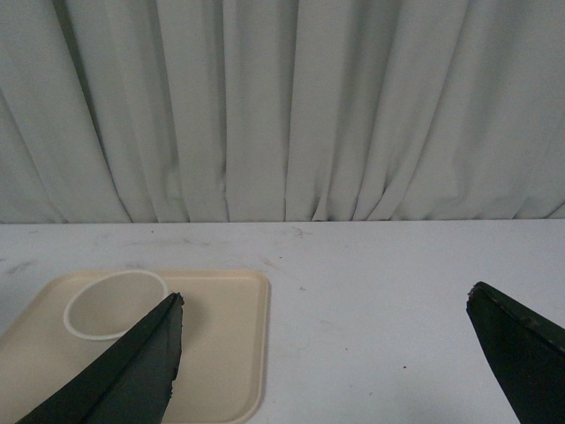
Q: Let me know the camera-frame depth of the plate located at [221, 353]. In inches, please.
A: Somewhere near 15.2in.
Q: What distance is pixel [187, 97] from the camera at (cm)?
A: That's 47.4cm.
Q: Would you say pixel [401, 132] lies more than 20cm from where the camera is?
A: yes
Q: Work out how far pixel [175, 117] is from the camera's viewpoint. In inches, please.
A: Roughly 19.3in.
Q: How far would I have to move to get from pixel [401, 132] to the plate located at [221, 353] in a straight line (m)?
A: approx 0.384m
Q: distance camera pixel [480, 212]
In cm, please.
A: About 62.1cm from the camera.
